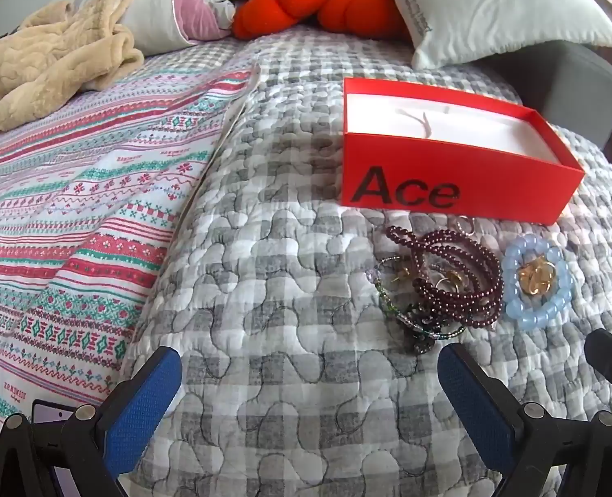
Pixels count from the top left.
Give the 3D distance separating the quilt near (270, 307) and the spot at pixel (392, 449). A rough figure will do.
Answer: Approximately 9 centimeters.
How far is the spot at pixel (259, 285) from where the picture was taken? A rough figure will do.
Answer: The depth is 17 centimeters.
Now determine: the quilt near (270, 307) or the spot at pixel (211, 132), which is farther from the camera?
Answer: My answer is the spot at pixel (211, 132).
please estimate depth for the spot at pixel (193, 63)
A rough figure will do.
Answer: The camera is 54 centimeters from the spot at pixel (193, 63).
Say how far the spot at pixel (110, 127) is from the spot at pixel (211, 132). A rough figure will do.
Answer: About 25 centimeters.
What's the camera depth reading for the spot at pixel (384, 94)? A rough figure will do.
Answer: Estimated at 22 centimeters.
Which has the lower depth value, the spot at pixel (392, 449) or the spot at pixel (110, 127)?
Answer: It looks like the spot at pixel (392, 449) is nearer.
